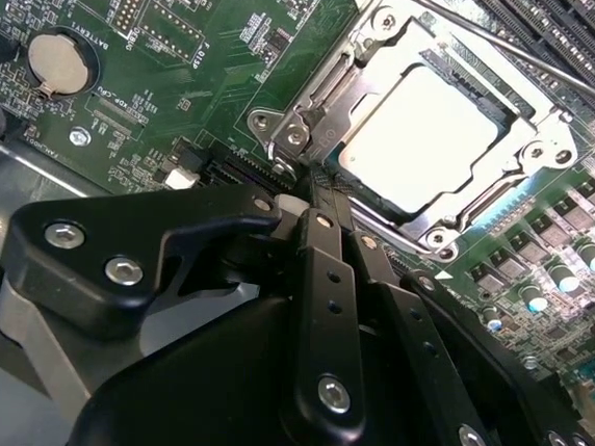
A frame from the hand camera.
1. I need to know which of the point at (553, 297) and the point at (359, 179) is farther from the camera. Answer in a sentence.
As for the point at (553, 297) and the point at (359, 179), the farther away is the point at (553, 297).
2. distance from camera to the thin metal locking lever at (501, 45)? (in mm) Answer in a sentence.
Relative to the camera, the thin metal locking lever at (501, 45) sits at a depth of 128 mm.
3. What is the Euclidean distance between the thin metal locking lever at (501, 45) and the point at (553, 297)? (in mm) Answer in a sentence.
Between the thin metal locking lever at (501, 45) and the point at (553, 297), the distance is 116 mm.
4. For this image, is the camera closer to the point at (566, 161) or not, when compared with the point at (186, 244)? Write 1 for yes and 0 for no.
0
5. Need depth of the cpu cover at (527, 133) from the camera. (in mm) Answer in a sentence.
In this image, the depth of the cpu cover at (527, 133) is roughly 138 mm.
